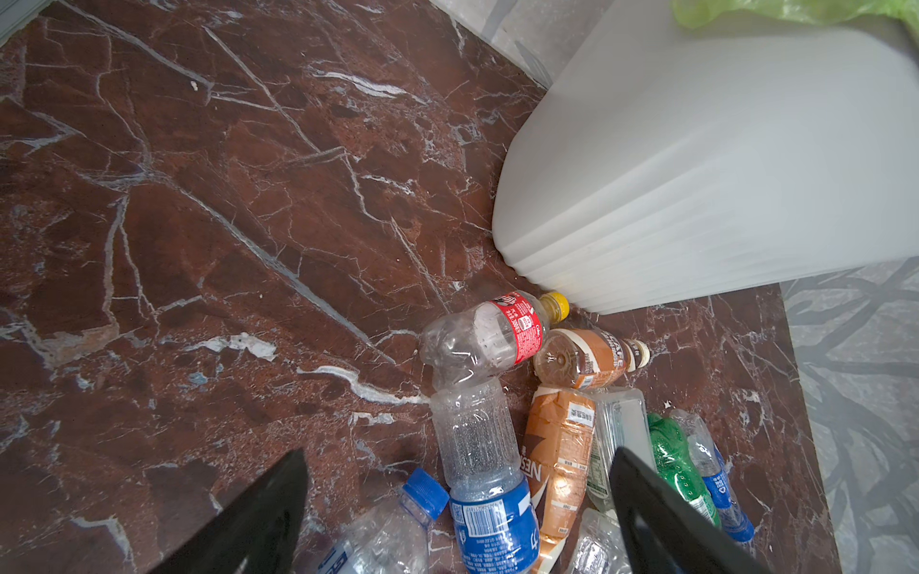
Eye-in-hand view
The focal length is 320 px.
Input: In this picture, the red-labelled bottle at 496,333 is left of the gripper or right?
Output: right
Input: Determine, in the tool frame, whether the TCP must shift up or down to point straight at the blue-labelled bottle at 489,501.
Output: down
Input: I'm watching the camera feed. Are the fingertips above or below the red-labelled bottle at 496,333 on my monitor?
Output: below
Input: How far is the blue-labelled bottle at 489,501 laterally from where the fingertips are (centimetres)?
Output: 2.4 cm right
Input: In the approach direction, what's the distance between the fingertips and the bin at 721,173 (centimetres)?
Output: 12.4 cm
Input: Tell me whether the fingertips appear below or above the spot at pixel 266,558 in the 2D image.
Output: above
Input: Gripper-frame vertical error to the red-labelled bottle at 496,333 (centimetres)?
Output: 6.7 cm down
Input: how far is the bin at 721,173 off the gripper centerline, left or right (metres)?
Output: 0.150 m right
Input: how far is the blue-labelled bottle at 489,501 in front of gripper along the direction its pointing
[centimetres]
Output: 7.8 cm
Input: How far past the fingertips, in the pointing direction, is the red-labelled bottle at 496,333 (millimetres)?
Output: 163 mm
